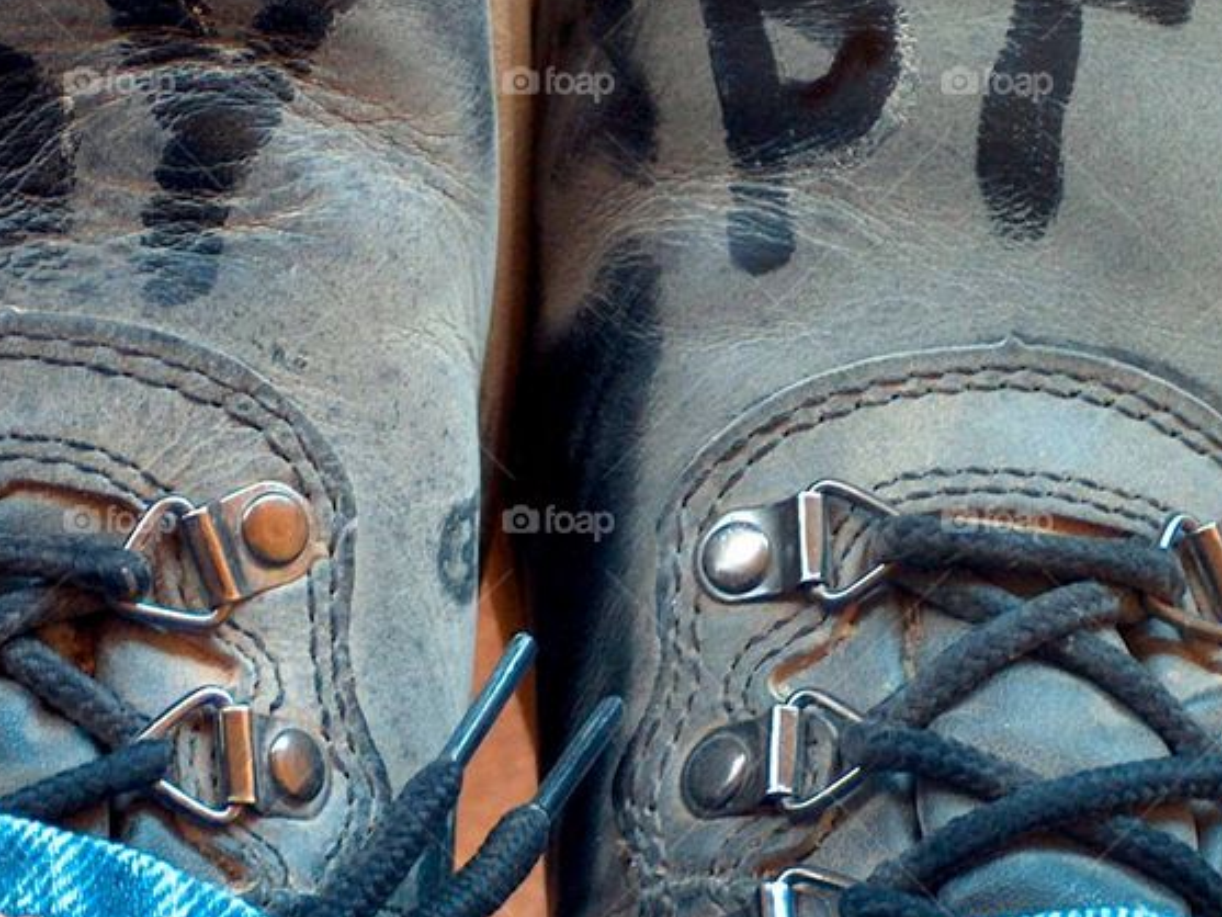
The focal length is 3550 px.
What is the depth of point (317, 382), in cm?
36.2
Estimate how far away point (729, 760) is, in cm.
35.2
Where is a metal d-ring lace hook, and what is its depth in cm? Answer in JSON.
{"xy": [224, 549], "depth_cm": 34.6}
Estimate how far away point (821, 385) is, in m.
0.372
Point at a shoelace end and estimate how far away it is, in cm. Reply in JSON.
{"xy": [490, 700], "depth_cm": 34.8}
